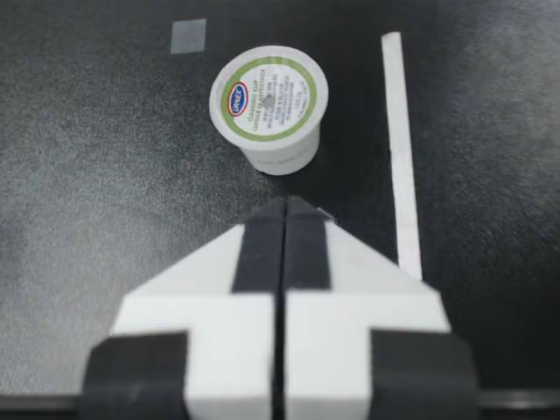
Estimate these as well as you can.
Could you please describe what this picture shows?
A black and white gripper points toward a dark, speckled surface holding a white pod with a green-ringed lid, a long white strip and a small grey square.
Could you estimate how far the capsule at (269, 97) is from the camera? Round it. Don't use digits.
twenty-three centimetres
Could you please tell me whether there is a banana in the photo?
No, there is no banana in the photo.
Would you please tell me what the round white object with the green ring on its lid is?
It is a single-serve cleaning cup, shaped like a coffee pod.
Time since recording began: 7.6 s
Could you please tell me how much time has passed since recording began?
7.6 seconds have passed since recording began.
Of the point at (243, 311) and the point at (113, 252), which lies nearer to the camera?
the point at (243, 311)
